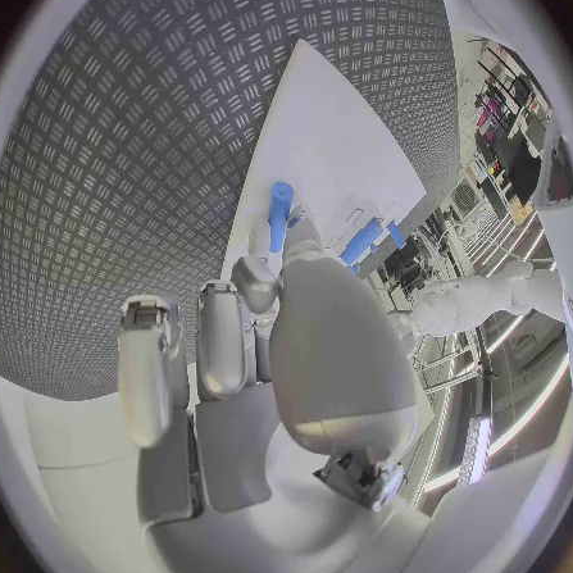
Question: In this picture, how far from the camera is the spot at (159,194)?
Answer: Roughly 0.074 meters from the viewpoint.

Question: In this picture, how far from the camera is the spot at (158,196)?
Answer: Roughly 0.074 meters from the viewpoint.

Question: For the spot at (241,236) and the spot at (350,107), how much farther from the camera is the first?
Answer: About 0.051 meters further away.

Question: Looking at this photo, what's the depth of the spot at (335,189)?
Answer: Roughly 0.141 meters from the viewpoint.

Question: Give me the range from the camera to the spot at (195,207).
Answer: The camera is 0.094 meters from the spot at (195,207).

